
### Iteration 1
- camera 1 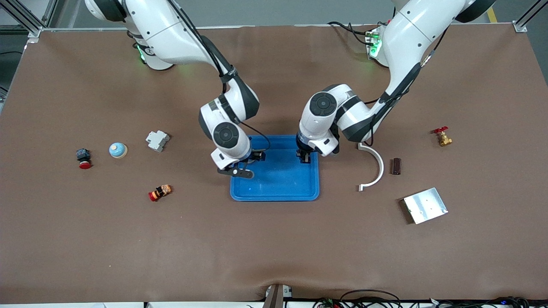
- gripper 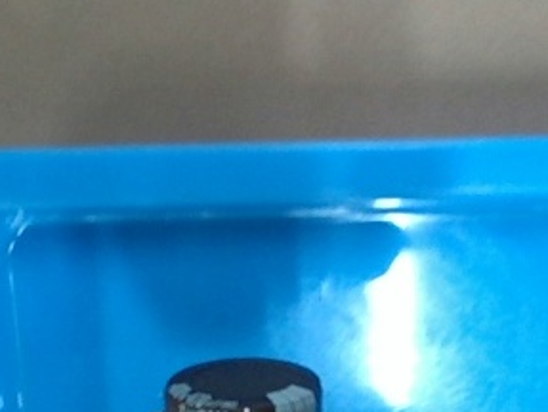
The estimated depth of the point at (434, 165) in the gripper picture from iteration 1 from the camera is 6.5 in.

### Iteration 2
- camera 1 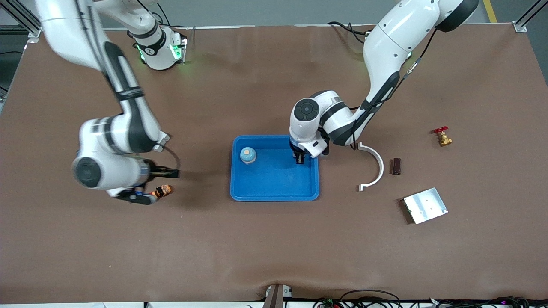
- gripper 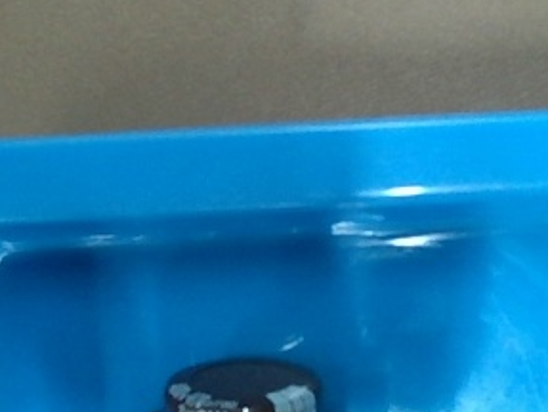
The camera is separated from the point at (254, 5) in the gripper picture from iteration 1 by 7.5 in.

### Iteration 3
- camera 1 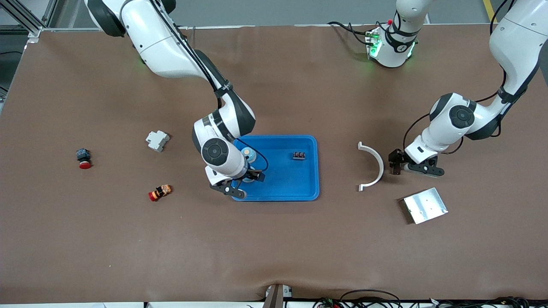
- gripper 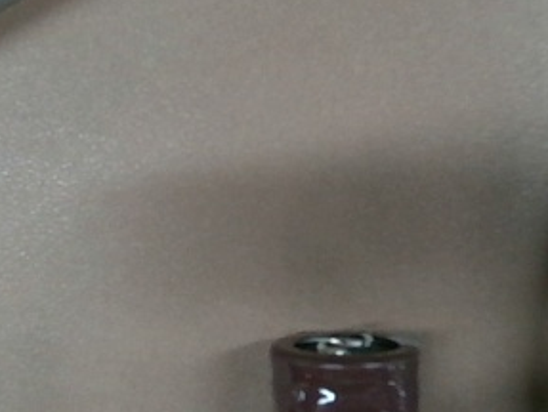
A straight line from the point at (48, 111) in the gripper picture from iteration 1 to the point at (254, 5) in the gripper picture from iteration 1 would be 2.4 in long.
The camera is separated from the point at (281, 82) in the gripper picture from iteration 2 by 5.8 in.
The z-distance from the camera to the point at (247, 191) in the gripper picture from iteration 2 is 4.7 in.
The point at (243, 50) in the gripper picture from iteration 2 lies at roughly 5.8 in from the camera.
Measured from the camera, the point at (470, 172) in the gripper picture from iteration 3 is 6.4 in away.
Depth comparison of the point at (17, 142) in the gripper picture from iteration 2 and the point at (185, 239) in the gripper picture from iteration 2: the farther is the point at (185, 239) in the gripper picture from iteration 2.
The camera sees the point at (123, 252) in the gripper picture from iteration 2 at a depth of 5.9 in.
